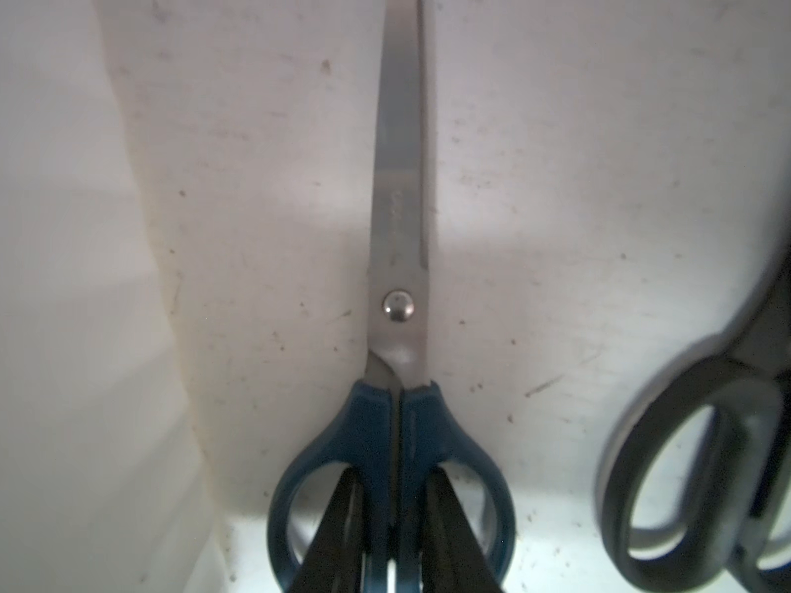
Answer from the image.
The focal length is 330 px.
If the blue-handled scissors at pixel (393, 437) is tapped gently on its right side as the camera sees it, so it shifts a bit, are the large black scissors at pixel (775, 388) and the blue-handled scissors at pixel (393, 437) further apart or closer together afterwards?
further apart
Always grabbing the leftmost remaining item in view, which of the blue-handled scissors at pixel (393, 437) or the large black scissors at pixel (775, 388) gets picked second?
the large black scissors
